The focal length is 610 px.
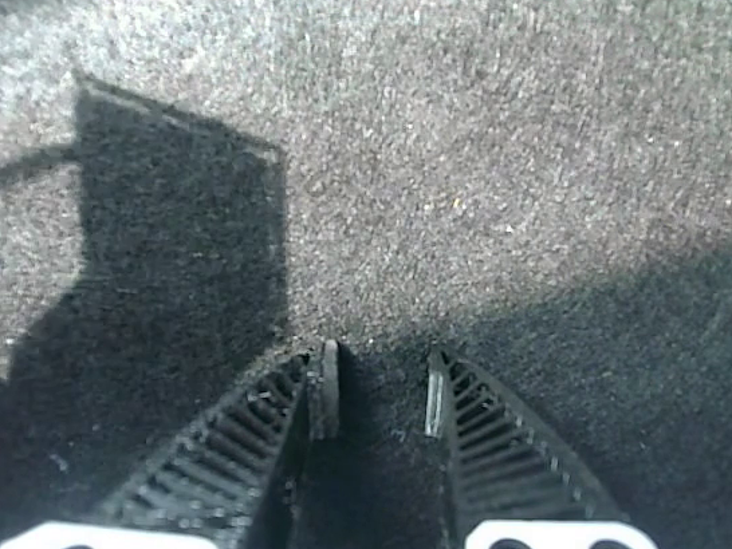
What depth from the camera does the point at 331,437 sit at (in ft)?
0.49

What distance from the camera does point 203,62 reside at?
143mm

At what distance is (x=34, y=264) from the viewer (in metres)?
0.15

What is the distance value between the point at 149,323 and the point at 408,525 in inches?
3.20

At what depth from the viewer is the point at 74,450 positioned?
0.503ft

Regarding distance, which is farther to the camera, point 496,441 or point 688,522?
point 688,522

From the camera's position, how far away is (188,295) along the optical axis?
0.488 ft

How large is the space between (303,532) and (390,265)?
0.07m

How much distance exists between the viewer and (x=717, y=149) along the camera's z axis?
13.8 cm

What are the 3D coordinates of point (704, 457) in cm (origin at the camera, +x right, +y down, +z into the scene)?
(7.9, 4.3, 14.5)

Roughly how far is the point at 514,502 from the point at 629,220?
76 millimetres

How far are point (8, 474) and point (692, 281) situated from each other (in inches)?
6.82

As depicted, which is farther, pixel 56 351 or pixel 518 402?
pixel 56 351

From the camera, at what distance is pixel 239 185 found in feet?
0.48

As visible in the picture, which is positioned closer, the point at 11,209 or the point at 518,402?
the point at 518,402

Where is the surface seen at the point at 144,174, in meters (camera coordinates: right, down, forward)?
(-0.054, -0.024, 0.147)

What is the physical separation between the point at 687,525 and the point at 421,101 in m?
0.12

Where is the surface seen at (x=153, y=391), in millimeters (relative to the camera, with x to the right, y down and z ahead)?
(-53, 29, 151)

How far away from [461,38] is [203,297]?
0.09 meters

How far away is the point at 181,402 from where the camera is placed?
0.496ft

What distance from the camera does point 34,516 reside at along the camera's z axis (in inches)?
6.12
